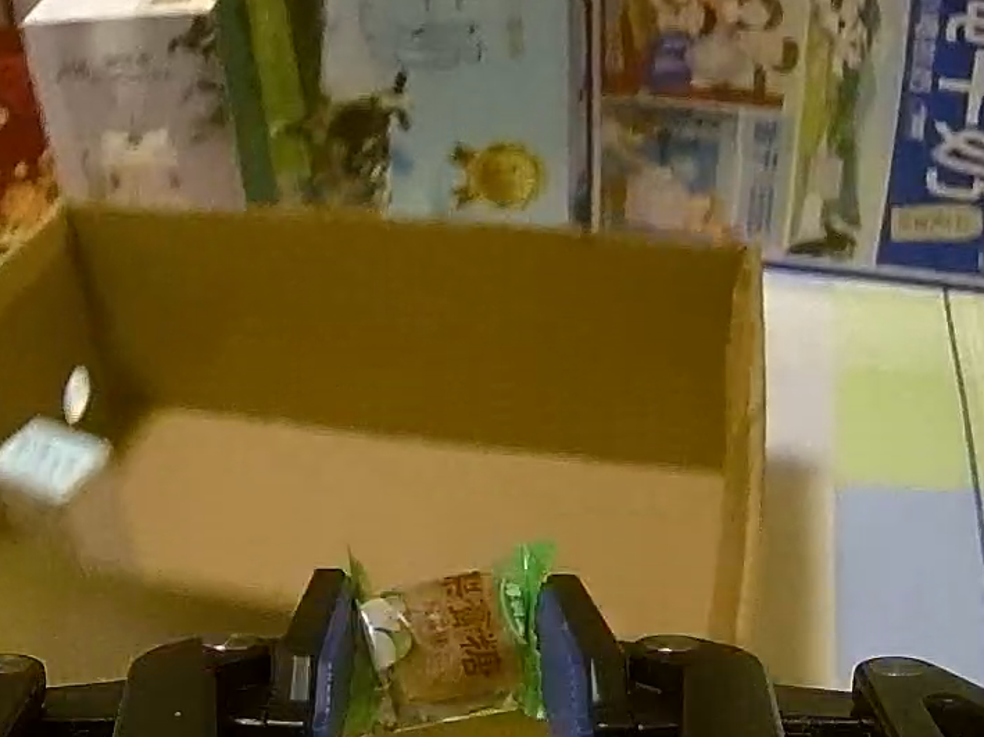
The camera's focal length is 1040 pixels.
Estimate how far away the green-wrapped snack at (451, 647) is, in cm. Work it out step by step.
Actual size ~ 1.7 cm
Edges: (444, 578), (458, 716)
Size in the image = sqrt((458 - 444)**2 + (716 - 578)**2) = 139 px
Distance from the camera = focal length * actual size / size in the image = 1040 * 1.7 / 139 = 12.7 cm
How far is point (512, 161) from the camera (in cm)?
60.4
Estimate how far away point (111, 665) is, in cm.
32.7
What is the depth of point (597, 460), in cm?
50.4
